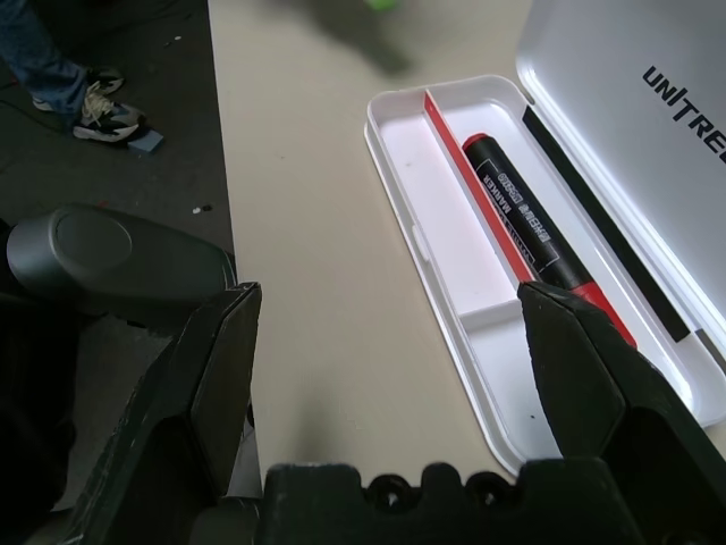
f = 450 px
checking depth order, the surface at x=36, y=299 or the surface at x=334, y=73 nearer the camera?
The surface at x=334, y=73 sits closer.

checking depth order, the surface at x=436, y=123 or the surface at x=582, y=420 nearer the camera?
The surface at x=582, y=420 sits closer.

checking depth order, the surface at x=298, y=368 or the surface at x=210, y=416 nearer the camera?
The surface at x=210, y=416 sits closer.

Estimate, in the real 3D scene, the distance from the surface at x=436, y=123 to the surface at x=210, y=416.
The distance is about 199 millimetres.

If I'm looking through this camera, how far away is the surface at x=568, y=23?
The depth is 207 millimetres.

